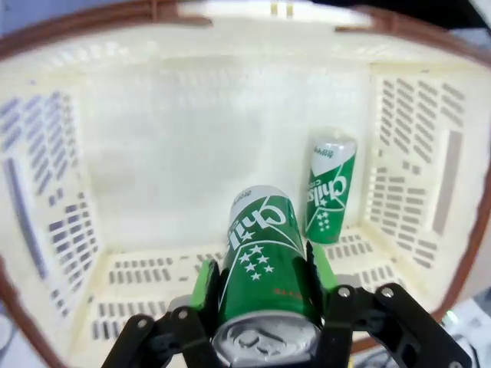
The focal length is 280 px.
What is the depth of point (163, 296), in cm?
27.0
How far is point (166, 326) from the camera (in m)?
0.094
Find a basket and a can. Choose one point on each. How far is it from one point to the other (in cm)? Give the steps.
Basket: at (146, 110), depth: about 28.7 cm
Can: at (333, 156), depth: about 30.1 cm
Difference across the image: about 21.7 cm
Depth difference = 30.1 - 28.7 = 1.4 cm
Total distance = sqrt(difference across the image^2 + depth difference^2) = sqrt(21.7^2 + 1.4^2) = 21.7 cm
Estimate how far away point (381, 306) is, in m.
0.094
